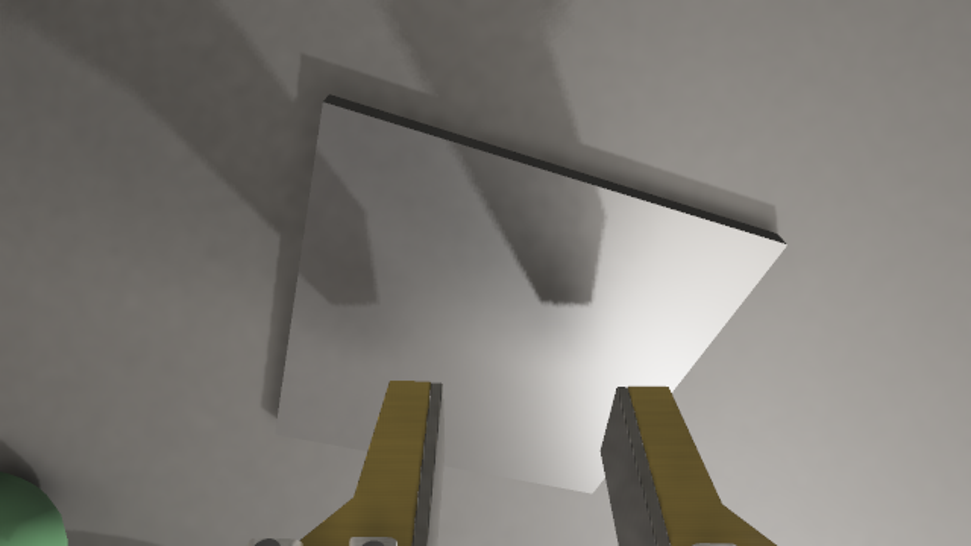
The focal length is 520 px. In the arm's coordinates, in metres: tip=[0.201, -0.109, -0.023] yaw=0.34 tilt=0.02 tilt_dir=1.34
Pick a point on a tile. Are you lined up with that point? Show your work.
Tile: pixel (495, 294)
Spot straight below the gripper: (520, 354)
Error right in the image ≈ -0.006 m
Error up in the image ≈ 0.018 m
Image right, in the arm's axes = (cos(yaw), sin(yaw)) = (cos(0.34), sin(0.34)) = (0.943, 0.333)
Image up, in the arm's axes = (-sin(yaw), cos(yaw)) = (-0.333, 0.943)
Move = error right × image right + error up × image up = -0.006 × (0.943, 0.333) + 0.018 × (-0.333, 0.943) = (-0.012, 0.015) m
New position = tip + move = (0.201, -0.109) + (-0.012, 0.015) = (0.189, -0.094) m
Distance to move = √((-0.012)² + 0.015²) = 0.019 m
Lined up (within 0.02 m)? 0.019 < 0.02, so yes
